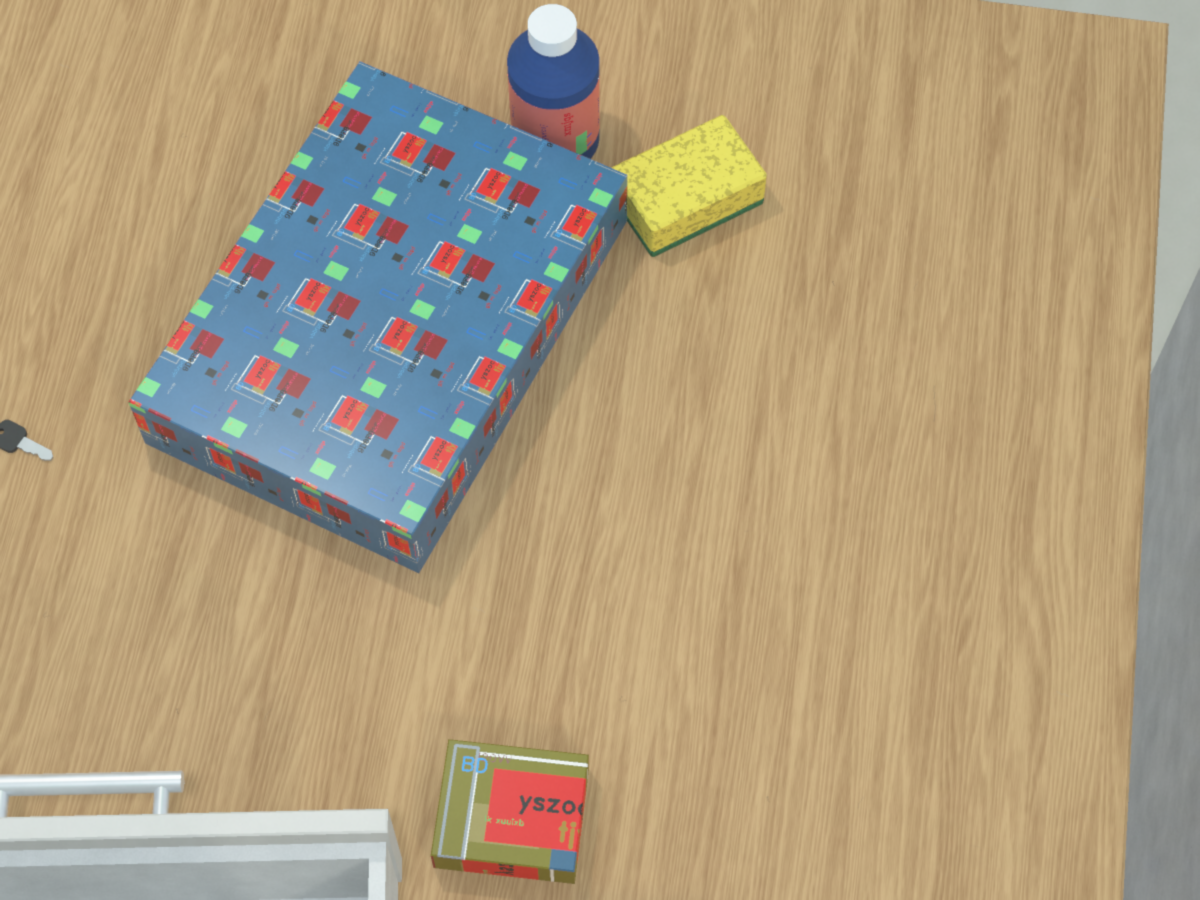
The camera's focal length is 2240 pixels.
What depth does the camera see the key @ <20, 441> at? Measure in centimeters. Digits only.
139
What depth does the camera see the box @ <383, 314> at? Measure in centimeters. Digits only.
136
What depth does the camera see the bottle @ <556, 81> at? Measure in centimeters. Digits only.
140
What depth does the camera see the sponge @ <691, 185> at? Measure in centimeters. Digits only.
143
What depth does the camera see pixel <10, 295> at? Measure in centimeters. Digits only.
144
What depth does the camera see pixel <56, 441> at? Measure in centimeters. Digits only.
139
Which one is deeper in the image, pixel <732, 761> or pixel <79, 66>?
pixel <79, 66>
